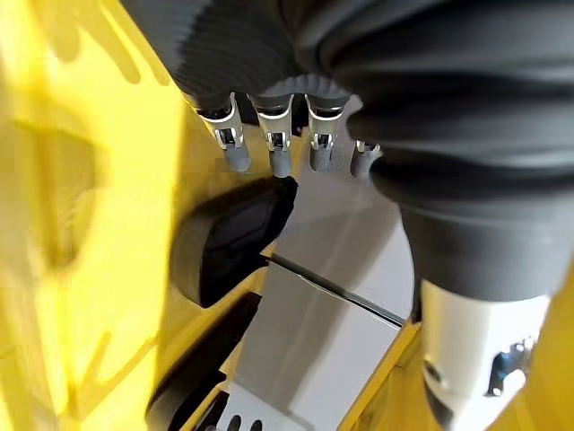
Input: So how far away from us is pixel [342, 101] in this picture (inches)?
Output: Close to 5.3 in.
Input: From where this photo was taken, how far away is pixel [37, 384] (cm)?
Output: I'd estimate 22.3 cm.
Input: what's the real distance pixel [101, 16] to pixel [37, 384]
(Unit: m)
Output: approx 0.270 m
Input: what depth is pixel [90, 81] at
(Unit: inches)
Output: Roughly 6.6 in.
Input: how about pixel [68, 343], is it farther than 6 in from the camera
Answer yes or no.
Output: Yes.
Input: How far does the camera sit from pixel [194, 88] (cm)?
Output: The camera is 10.3 cm from pixel [194, 88].
